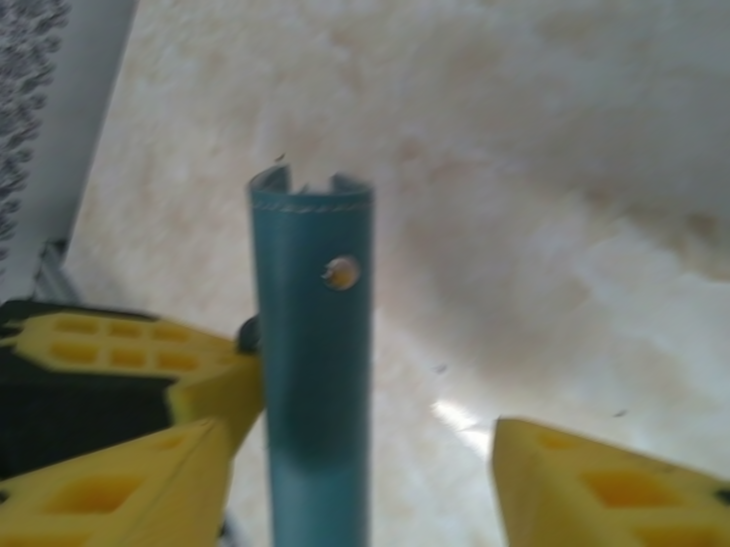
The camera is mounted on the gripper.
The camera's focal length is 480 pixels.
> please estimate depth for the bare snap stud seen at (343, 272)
I'd say 96 millimetres.
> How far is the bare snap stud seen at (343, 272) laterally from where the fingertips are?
Something like 4 millimetres to the left.
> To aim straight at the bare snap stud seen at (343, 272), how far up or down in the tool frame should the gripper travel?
Looks like 28 millimetres up.
